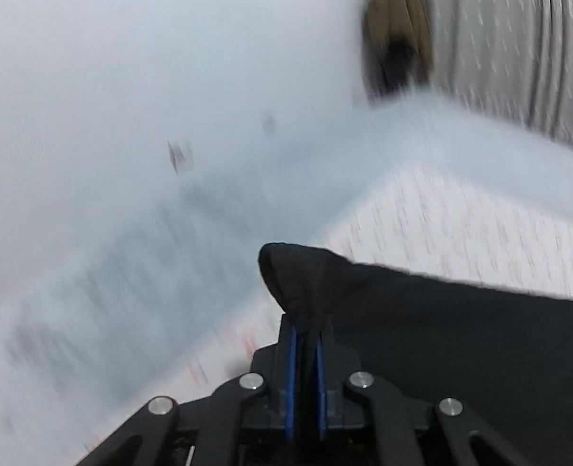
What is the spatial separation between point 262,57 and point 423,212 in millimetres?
1165

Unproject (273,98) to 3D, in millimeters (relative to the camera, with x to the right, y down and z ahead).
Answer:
(-67, -658, 1338)

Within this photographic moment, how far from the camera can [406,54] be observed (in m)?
1.671

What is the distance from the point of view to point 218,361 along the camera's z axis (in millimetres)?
221

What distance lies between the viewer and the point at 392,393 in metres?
0.066

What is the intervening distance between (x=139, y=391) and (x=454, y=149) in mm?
743

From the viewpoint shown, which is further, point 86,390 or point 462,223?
point 462,223

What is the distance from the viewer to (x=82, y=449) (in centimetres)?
13.9

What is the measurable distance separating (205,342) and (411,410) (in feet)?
0.691

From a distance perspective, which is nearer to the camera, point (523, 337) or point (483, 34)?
point (523, 337)

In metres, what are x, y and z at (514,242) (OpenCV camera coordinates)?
(0.325, 0.007, 0.328)

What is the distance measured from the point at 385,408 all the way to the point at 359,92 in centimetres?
220.5

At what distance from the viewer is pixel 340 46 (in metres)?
1.588

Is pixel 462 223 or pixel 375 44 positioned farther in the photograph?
pixel 375 44

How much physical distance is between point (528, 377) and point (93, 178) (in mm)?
1078

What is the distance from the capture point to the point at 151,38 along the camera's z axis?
0.793m

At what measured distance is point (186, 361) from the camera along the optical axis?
0.222m

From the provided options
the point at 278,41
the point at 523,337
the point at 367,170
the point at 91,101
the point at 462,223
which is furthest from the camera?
the point at 278,41

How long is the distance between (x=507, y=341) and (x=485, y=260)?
186 mm

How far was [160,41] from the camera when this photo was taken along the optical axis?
82.3cm

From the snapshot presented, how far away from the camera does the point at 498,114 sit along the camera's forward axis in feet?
5.322

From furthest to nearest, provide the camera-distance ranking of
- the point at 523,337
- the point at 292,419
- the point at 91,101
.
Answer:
the point at 91,101 > the point at 523,337 > the point at 292,419

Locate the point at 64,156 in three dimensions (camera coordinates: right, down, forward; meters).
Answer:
(-0.695, -0.252, 0.704)
